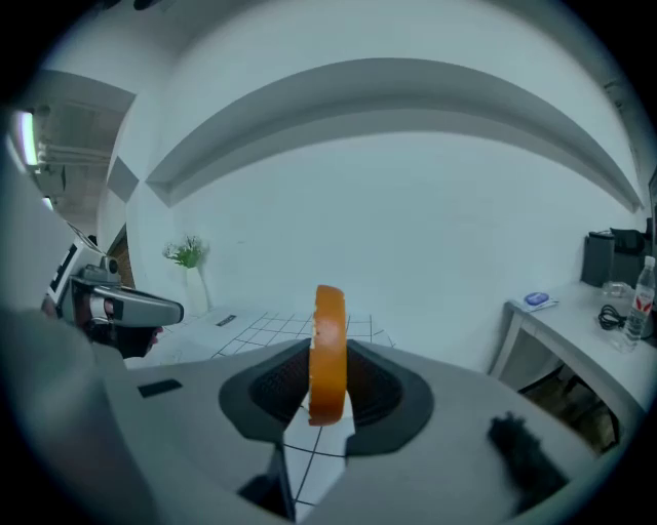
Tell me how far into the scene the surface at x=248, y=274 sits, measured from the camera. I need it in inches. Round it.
22 in
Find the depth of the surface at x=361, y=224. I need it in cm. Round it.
43 cm
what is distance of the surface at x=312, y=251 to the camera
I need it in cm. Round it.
48 cm
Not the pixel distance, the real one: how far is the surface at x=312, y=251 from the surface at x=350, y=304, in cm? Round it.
21 cm
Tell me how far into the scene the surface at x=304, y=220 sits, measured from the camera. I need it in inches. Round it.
18 in
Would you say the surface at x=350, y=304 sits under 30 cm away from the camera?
No
